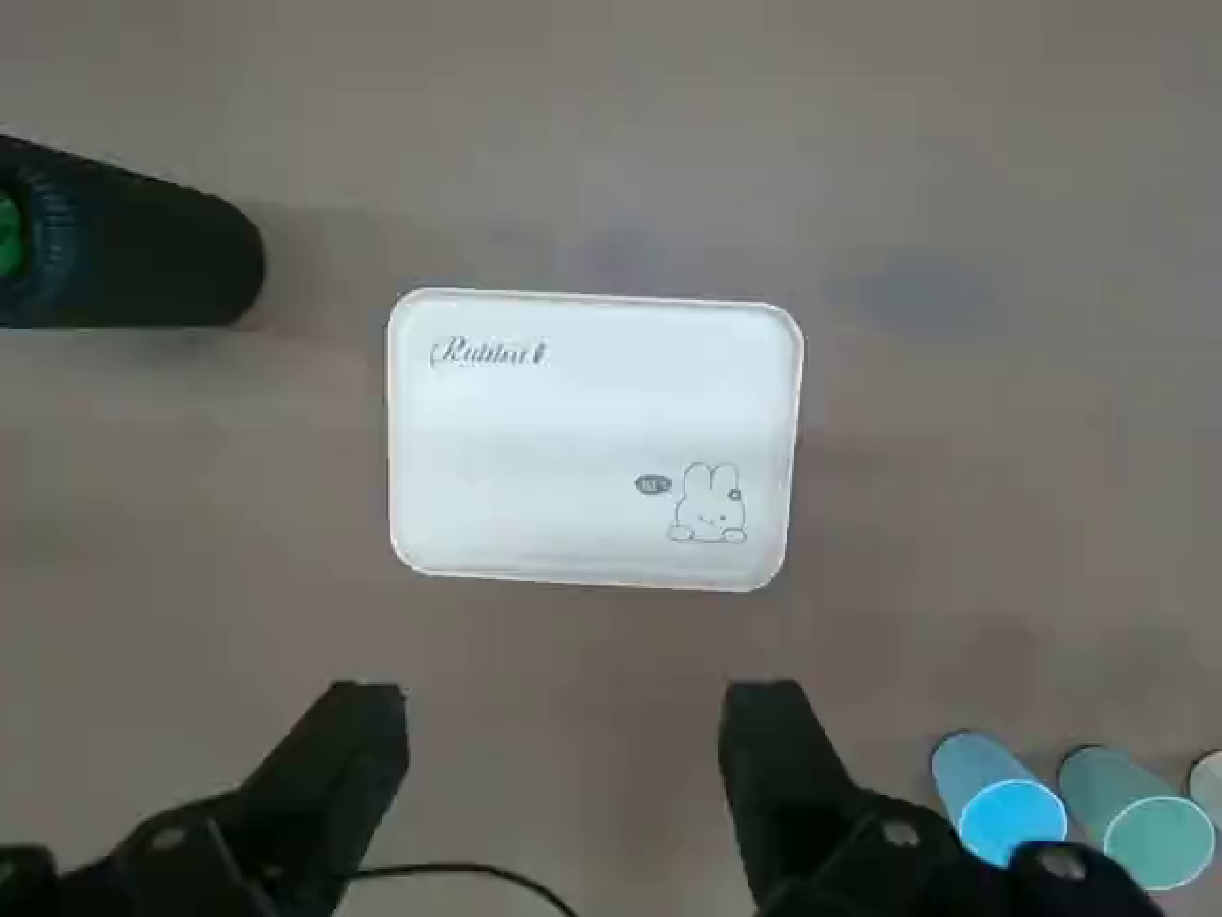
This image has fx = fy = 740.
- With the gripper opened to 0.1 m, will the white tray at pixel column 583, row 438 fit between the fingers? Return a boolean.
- False
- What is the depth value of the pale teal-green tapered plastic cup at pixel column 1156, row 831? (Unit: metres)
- About 0.534 m
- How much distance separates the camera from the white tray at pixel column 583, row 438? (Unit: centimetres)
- About 56.4 cm
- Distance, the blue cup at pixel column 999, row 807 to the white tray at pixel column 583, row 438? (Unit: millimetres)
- About 406 mm
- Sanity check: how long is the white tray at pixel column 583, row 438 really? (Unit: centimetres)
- About 30.8 cm
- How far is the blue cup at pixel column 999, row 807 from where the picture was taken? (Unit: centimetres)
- About 53.0 cm
